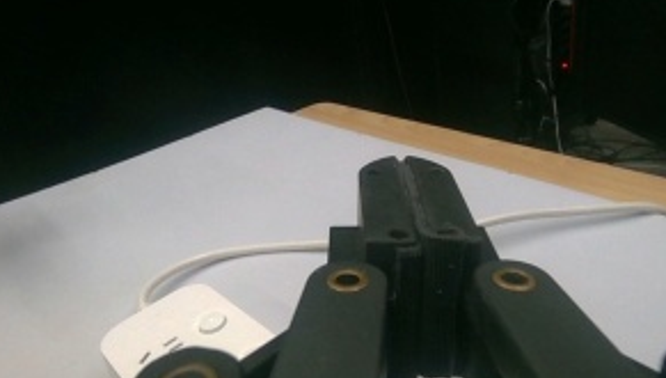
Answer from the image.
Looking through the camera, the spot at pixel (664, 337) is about 10.6 inches away.
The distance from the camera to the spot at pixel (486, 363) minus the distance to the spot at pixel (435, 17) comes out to -58.6 inches.
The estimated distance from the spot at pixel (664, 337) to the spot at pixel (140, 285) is 13.4 inches.
